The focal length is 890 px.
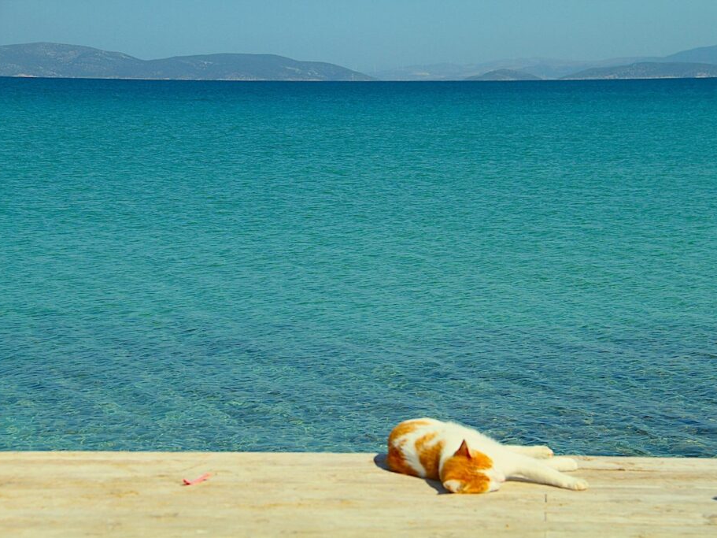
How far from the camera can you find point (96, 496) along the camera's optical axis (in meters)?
6.69

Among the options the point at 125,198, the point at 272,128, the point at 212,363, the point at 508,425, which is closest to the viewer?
the point at 508,425

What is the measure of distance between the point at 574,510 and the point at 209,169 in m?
33.1

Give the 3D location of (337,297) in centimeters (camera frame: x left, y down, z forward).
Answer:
(42, 56, 1752)

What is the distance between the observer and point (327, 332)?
1514cm

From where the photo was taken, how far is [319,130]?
183 feet

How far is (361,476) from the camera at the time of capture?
700 cm

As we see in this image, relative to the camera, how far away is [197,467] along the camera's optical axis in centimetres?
723

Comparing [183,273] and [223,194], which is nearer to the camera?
[183,273]

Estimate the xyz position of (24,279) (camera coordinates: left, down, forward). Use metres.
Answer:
(7.19, 0.22, 19.27)

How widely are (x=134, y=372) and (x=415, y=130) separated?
44.8 meters

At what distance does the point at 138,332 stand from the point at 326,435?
5.46 metres

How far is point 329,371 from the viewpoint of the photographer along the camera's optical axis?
43.2 ft

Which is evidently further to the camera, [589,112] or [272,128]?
[589,112]

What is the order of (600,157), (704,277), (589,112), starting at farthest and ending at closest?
(589,112) → (600,157) → (704,277)

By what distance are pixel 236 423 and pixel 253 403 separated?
665 millimetres

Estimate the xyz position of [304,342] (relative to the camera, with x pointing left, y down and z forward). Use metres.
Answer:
(0.88, 1.20, 14.58)

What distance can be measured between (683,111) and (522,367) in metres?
65.1

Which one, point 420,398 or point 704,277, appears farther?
point 704,277

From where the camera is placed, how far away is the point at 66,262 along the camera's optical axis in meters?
20.8

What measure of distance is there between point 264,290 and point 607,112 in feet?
197

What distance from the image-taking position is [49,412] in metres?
11.7

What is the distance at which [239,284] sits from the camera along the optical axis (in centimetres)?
1861
